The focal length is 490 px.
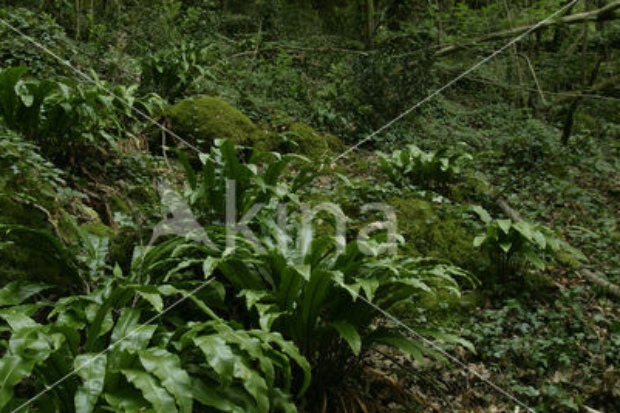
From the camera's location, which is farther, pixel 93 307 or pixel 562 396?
pixel 562 396

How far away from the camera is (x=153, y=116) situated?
4689mm

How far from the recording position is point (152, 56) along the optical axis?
5.61m

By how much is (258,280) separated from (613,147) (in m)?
7.07

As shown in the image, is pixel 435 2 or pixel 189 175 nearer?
pixel 189 175

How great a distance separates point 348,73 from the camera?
23.8ft

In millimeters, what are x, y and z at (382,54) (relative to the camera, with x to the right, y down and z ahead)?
(994, -2107, 7002)

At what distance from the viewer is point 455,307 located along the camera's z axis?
10.8 feet

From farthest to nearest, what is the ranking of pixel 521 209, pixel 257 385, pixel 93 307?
pixel 521 209 → pixel 93 307 → pixel 257 385

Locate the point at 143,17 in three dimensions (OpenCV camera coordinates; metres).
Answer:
(-2.47, -2.77, 7.14)

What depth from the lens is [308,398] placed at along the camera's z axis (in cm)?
219

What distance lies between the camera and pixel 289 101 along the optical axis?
21.6 ft

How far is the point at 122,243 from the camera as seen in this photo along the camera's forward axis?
8.86 feet

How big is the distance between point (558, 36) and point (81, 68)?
881 cm

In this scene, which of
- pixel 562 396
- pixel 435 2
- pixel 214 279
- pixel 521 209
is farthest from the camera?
pixel 435 2

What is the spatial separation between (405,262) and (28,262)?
1818mm

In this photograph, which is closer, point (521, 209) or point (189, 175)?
point (189, 175)

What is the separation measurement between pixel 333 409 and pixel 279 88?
17.4 feet

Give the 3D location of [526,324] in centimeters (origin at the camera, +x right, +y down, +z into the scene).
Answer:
(138, 75, 324)

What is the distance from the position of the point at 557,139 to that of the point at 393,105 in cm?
230

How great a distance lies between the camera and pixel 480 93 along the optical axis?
9.56 m

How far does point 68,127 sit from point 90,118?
16 cm

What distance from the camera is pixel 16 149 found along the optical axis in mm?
2795
